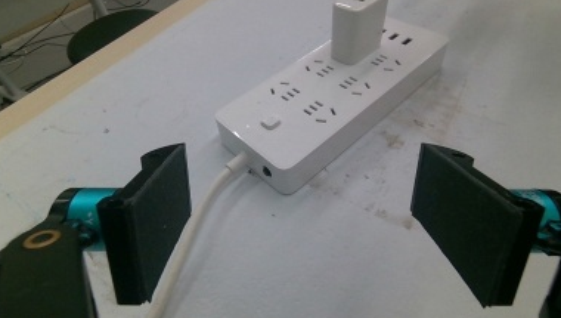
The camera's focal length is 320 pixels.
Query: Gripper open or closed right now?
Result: The gripper is open.
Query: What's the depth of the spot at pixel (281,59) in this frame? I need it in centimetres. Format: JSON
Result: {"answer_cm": 35.1}
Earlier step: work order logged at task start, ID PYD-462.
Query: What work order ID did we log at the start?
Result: PYD-462
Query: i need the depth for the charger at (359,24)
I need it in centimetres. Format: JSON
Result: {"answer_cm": 25.7}
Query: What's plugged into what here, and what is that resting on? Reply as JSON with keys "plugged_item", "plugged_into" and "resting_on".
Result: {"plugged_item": "white adapter", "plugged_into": "white power strip", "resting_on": "white tabletop"}
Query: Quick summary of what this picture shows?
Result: A white power strip with an adapter plugged in sits on a scuffed white table, with two black gripper fingers in the foreground.
